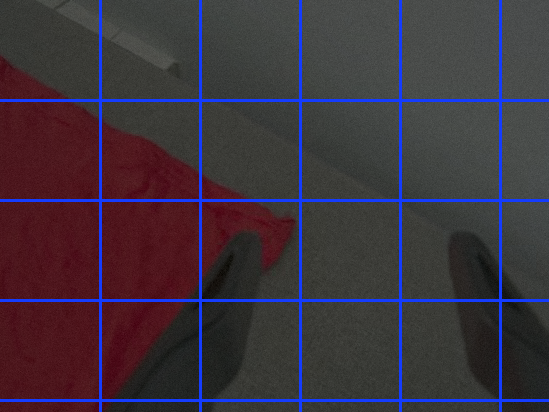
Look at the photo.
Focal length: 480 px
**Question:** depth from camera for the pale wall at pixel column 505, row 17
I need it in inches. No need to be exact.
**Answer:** 14

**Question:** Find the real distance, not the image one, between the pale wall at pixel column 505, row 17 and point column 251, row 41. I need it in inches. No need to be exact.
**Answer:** 11

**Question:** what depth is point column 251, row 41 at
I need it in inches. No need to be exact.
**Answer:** 21

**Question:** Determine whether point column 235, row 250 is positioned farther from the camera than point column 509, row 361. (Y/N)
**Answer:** Y

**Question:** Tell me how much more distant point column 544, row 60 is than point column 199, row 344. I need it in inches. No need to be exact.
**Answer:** 11

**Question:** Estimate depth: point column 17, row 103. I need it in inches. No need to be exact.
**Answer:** 14

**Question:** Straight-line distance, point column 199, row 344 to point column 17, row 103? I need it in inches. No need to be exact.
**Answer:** 13

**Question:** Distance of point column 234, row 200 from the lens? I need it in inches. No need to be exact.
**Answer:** 13

